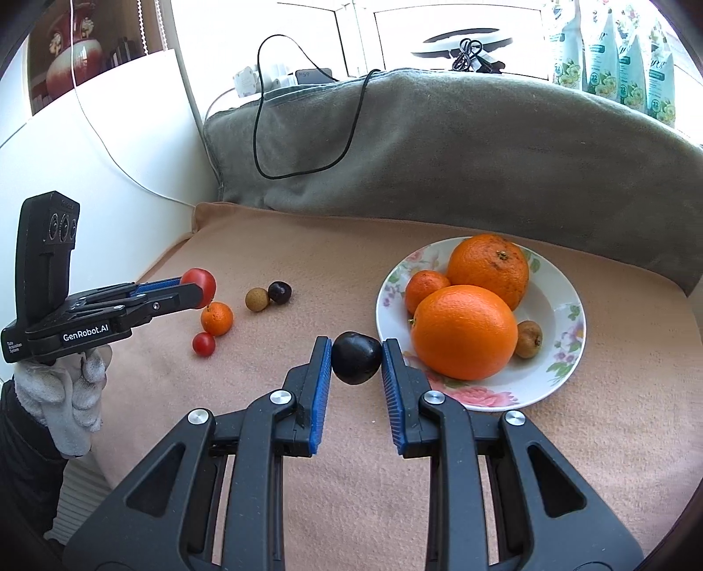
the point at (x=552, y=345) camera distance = 6.5 in
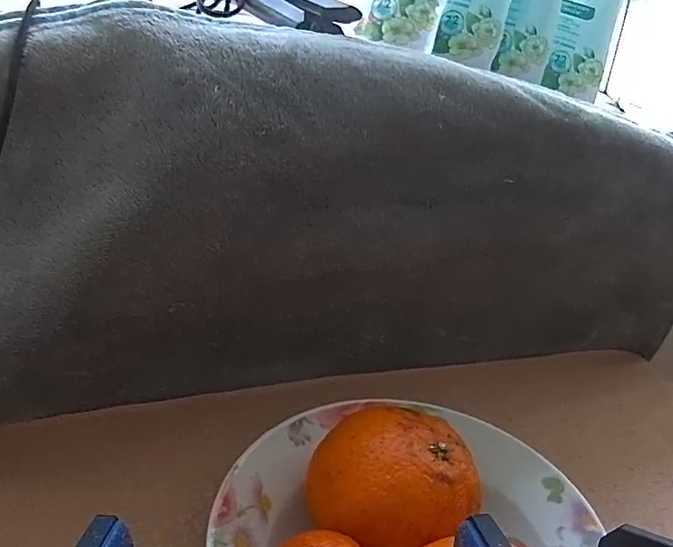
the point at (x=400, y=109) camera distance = 9.4 in
